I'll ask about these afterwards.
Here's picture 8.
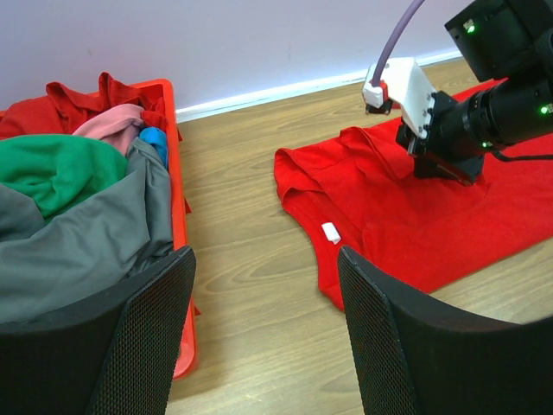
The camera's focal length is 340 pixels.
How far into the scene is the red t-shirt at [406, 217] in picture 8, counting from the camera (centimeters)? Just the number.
44.0

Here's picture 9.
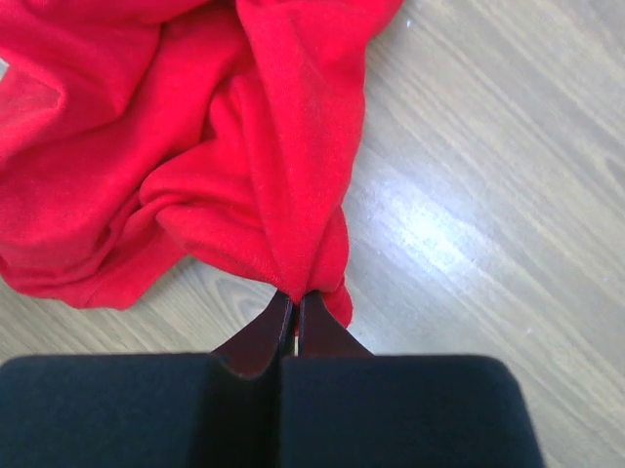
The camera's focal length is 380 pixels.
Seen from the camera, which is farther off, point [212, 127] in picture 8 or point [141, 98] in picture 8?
point [212, 127] in picture 8

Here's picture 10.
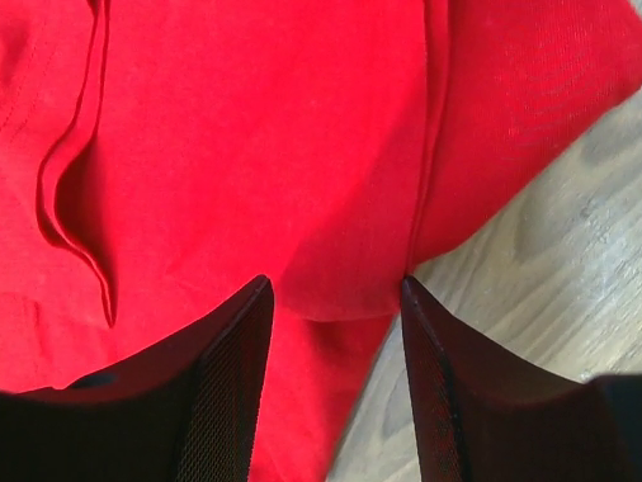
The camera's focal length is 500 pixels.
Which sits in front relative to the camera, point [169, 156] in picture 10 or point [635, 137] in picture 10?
point [635, 137] in picture 10

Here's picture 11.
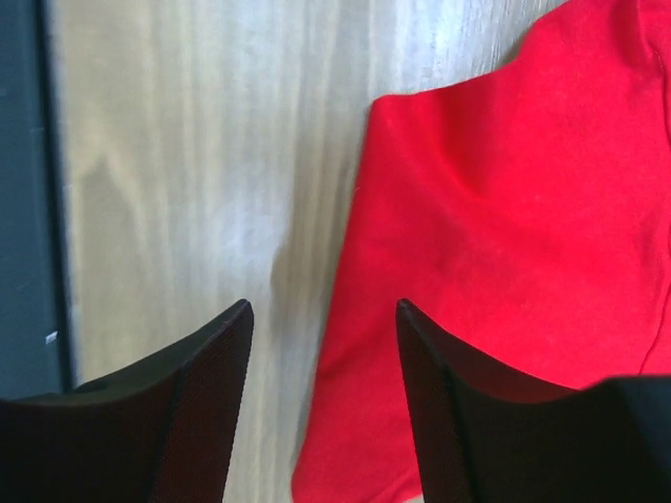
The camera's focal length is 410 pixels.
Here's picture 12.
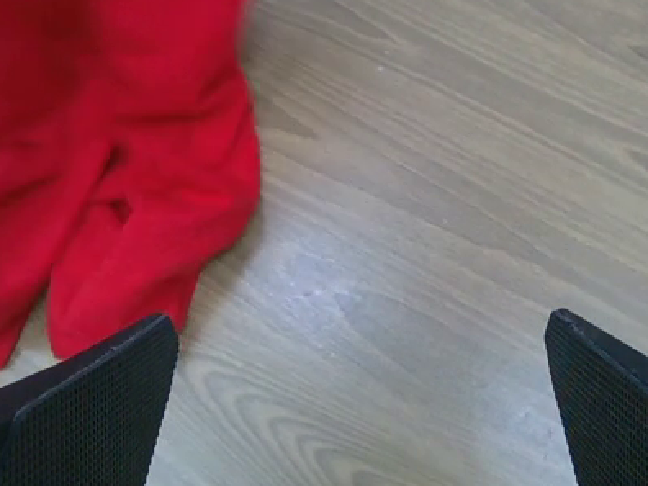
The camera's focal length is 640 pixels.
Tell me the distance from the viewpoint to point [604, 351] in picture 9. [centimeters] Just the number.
23.4

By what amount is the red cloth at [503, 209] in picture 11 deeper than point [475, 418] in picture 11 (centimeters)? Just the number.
9.5

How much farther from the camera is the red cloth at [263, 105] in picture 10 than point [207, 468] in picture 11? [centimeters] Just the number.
7.0

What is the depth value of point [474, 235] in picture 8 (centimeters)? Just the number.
42.3

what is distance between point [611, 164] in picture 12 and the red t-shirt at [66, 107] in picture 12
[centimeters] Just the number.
27.6

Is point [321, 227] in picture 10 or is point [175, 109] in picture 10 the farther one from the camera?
point [175, 109] in picture 10

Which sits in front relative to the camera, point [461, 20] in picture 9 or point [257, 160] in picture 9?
point [257, 160] in picture 9

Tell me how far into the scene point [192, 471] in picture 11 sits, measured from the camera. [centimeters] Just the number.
8.9

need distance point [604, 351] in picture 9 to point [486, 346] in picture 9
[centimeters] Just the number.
7.2

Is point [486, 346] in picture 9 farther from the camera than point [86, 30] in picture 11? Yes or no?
Yes

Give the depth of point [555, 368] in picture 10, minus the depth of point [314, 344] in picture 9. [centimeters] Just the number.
7.5

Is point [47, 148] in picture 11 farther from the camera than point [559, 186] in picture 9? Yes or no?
No

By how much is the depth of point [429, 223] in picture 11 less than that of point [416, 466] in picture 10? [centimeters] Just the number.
3.4

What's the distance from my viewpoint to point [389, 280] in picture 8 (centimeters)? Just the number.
10.3

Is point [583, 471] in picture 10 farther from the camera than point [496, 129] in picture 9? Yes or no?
No

